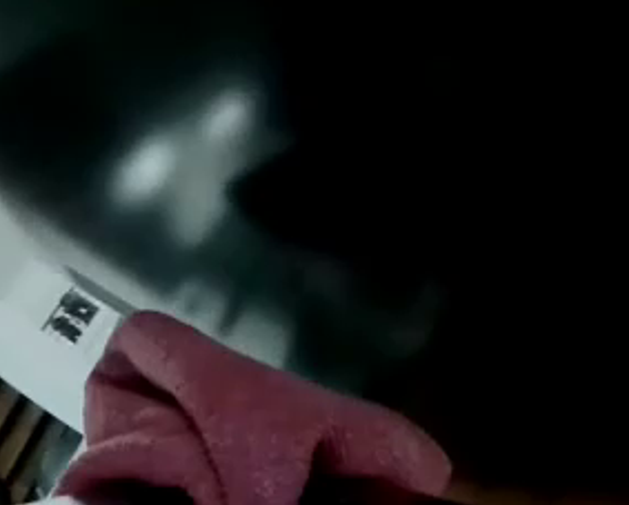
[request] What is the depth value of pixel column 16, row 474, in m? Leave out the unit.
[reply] 1.53
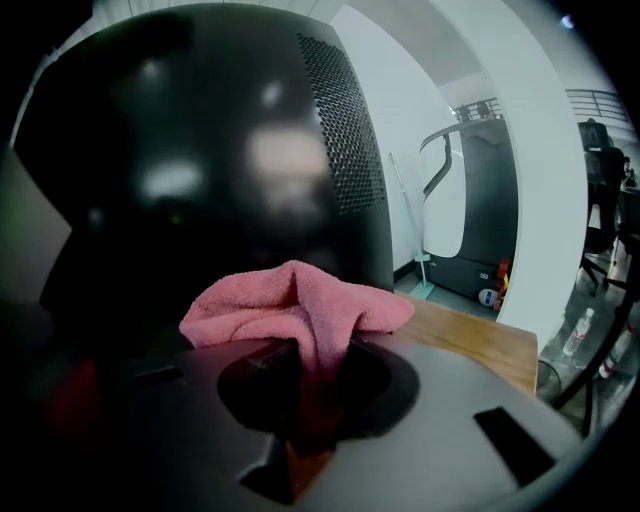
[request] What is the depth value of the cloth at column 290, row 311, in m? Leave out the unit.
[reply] 0.10
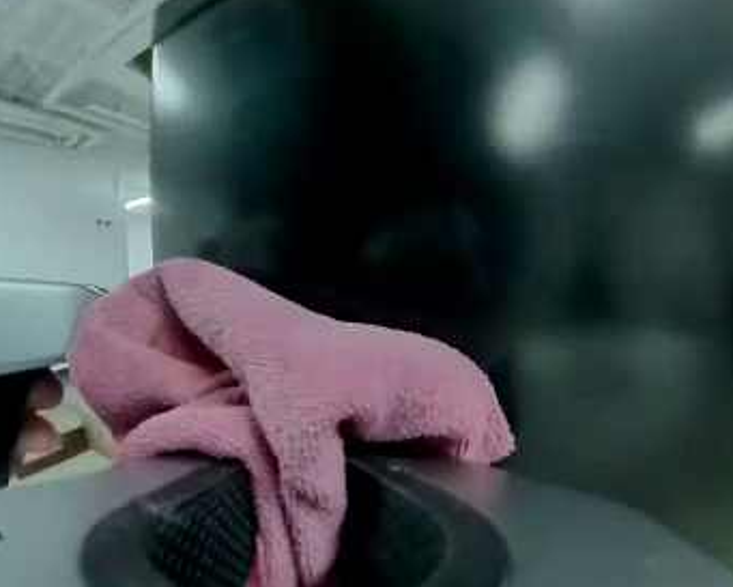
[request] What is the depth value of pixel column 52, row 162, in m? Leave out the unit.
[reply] 2.02
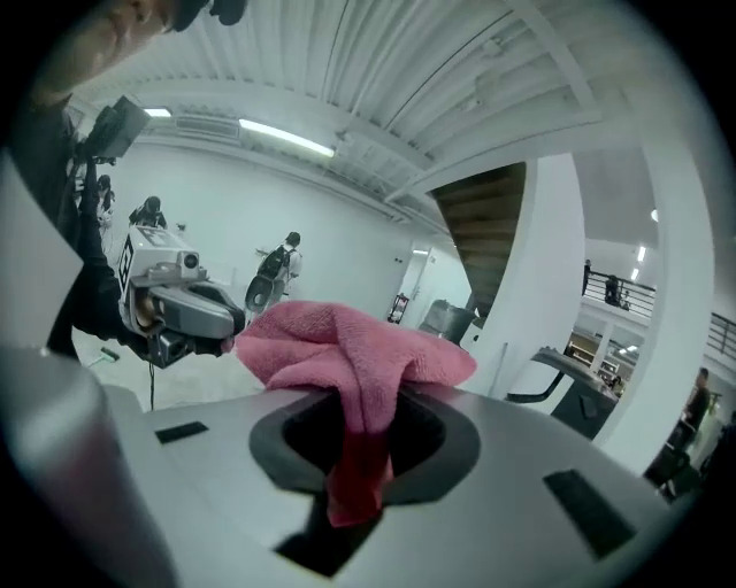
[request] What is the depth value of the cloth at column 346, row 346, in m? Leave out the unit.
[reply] 0.09
